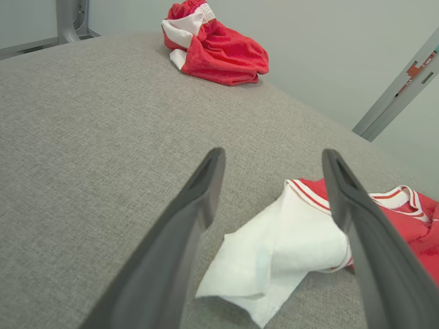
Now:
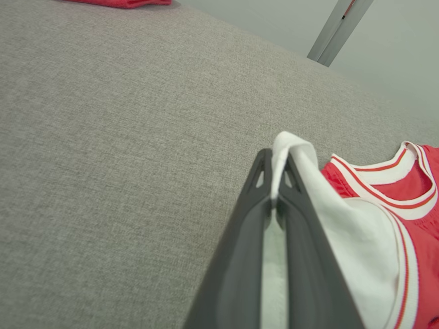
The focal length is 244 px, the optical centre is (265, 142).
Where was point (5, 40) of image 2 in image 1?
[155, 104]
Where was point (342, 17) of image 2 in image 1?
[391, 100]
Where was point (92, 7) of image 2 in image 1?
[207, 83]
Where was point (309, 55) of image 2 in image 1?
[354, 128]
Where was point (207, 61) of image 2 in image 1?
[284, 135]
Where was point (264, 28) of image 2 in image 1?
[319, 100]
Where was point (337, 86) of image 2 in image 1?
[385, 167]
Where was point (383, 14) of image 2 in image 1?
[431, 103]
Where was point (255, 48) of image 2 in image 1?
[318, 125]
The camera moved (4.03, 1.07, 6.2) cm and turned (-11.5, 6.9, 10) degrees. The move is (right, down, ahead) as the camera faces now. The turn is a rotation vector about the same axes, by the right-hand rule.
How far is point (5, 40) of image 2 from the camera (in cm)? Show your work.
Same point in image 1: (155, 104)
Lens distortion: too large to triangulate
Depth ~ 17.6 cm
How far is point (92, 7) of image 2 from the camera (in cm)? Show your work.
Same point in image 1: (207, 83)
Lens distortion: too large to triangulate
Depth ~ 24.6 cm
